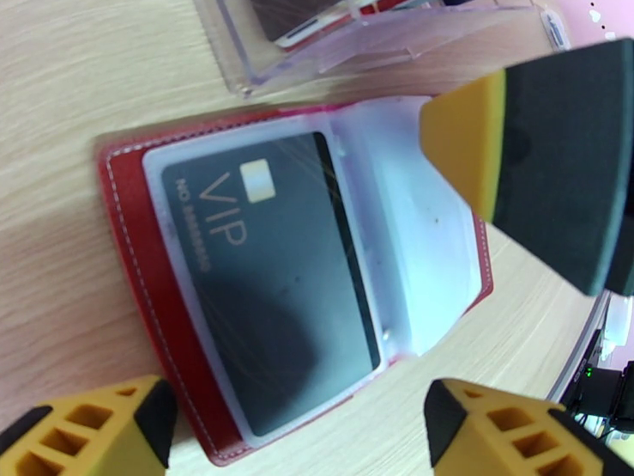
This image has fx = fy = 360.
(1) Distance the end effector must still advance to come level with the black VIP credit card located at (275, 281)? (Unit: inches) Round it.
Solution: about 1 inch
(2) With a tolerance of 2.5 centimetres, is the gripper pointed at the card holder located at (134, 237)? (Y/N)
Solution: N
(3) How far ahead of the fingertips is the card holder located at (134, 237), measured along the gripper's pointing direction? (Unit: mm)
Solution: about 17 millimetres
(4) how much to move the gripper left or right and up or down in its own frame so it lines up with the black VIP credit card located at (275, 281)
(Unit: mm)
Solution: 8 millimetres left / 22 millimetres up
